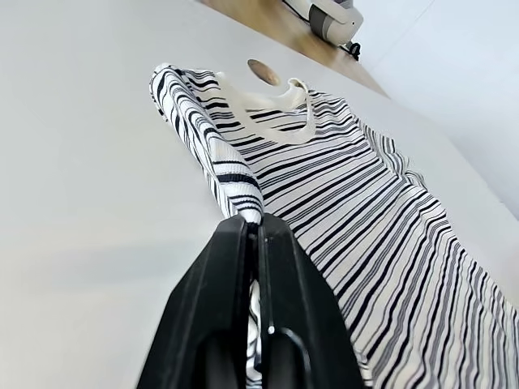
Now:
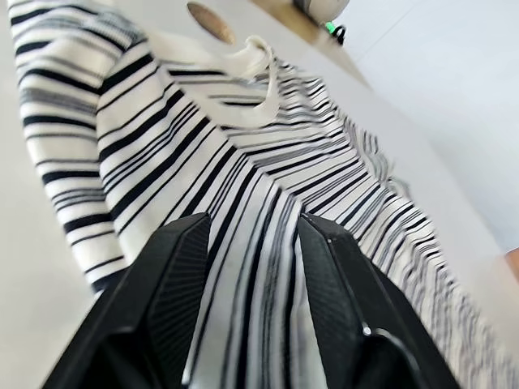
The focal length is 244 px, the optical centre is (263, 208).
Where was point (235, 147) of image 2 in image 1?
[291, 158]
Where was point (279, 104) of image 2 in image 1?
[315, 123]
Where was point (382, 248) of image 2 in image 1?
[400, 222]
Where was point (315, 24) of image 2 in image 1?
[333, 46]
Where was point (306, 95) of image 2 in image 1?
[333, 113]
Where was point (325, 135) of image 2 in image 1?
[351, 142]
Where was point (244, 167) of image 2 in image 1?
[299, 167]
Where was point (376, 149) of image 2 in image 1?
[394, 149]
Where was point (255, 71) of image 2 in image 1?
[297, 104]
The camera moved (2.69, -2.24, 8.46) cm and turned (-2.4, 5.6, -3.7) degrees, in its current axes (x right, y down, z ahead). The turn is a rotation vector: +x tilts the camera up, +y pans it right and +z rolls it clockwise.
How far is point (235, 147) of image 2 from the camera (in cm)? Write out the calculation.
Match in image 1: (291, 158)
Lens distortion: small
With the camera's turn undone = (291, 158) rotated by (2.4, -5.6, 3.7) degrees = (271, 149)
Disparity in x = 271 - 235 = 36 px
Pixels from centre = 271 - 263 = 8 px
Depth = (focal length * move right - pixels from centre * move ahead) / disparity = (244 * 2.69 - 8 * 8.46) / 36 = (656.36 - 67.68) / 36 = 588.68 / 36 = 16.4 cm
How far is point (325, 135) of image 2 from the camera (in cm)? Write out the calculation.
Match in image 1: (351, 142)
Lens distortion: small
With the camera's turn undone = (351, 142) rotated by (2.4, -5.6, 3.7) degrees = (330, 138)
Disparity in x = 330 - 325 = 5 px, too small to triangulate
Depth ≈ 25.8 cm
